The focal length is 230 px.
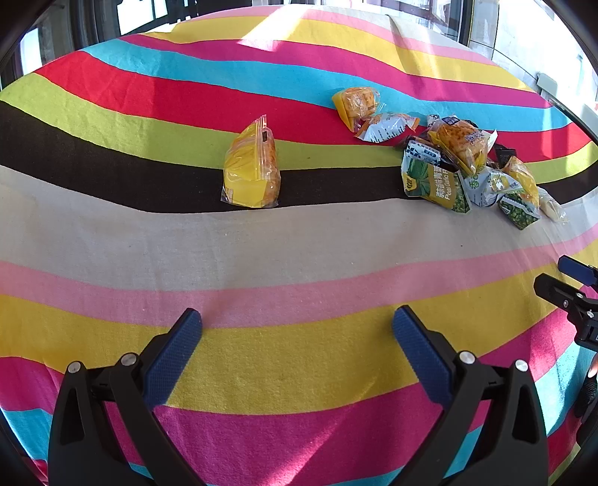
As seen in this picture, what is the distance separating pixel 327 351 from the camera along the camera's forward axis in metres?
0.104

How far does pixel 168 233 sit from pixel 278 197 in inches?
3.36

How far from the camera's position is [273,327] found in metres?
0.111

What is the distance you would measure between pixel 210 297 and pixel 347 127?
0.221 m

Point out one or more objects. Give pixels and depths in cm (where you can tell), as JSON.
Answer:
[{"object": "windows", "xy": [142, 14]}, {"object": "tablecloth", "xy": [299, 243], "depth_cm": 14.3}]

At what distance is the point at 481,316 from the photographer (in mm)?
107

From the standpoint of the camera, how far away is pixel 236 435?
0.254ft

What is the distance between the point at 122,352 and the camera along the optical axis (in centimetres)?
9.6

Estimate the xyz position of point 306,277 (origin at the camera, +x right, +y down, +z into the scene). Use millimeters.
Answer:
(5, 18, 128)

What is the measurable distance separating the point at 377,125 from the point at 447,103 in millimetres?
212

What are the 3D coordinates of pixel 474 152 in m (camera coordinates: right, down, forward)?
(0.162, -0.085, 0.153)

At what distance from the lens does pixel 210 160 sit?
7.00 inches

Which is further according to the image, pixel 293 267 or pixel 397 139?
pixel 397 139

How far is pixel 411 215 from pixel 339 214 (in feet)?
0.185

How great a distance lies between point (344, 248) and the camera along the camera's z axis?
140 millimetres

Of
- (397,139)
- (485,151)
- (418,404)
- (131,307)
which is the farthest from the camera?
(397,139)

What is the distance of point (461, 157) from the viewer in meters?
0.162

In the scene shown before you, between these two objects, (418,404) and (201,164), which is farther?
(201,164)
